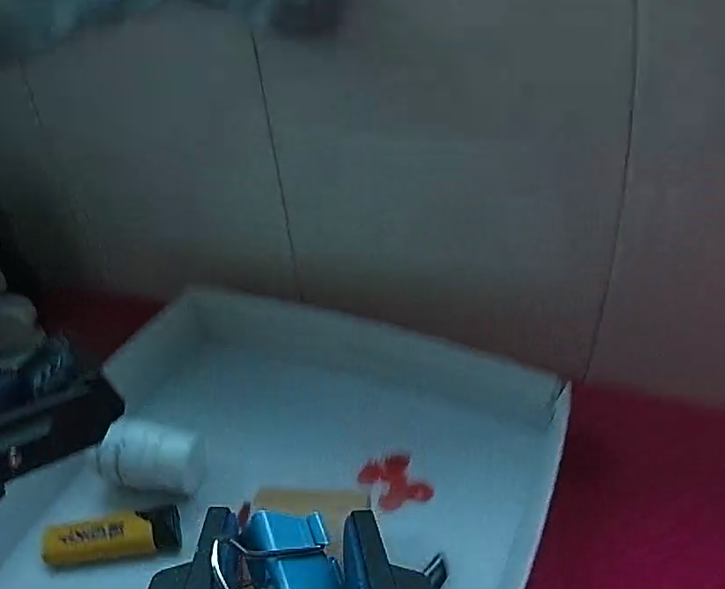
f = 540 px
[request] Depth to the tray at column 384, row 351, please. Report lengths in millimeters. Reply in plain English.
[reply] Roughly 314 millimeters from the viewpoint.
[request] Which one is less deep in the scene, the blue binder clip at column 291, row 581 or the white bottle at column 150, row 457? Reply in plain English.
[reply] Going with the blue binder clip.
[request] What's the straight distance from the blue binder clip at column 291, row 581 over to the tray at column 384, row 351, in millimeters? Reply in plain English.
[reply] It's about 217 millimeters.
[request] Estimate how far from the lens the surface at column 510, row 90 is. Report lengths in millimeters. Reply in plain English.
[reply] Around 251 millimeters.
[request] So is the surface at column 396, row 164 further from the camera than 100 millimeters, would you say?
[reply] Yes
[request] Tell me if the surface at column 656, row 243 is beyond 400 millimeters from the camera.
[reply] No
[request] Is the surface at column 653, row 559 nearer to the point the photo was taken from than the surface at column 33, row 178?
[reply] Yes
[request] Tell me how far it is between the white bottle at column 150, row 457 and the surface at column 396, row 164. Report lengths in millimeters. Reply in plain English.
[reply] About 203 millimeters, straight-line.
